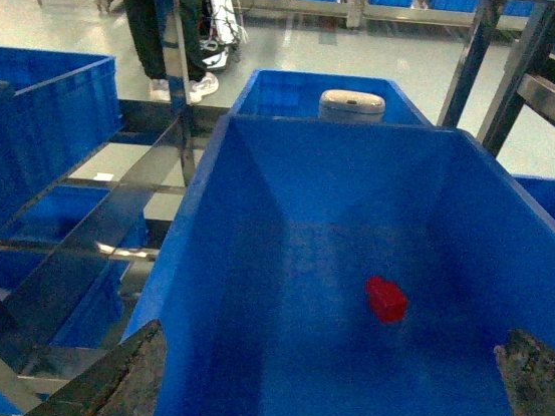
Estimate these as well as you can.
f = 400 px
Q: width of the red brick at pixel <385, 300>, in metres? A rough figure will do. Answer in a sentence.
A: The span of the red brick at pixel <385, 300> from edge to edge is 0.05 metres.
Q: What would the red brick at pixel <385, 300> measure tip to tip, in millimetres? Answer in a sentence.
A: The overall length of the red brick at pixel <385, 300> works out to 64 millimetres.
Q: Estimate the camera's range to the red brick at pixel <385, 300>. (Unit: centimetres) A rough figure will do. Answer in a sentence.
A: The range from the camera to the red brick at pixel <385, 300> is 48 centimetres.
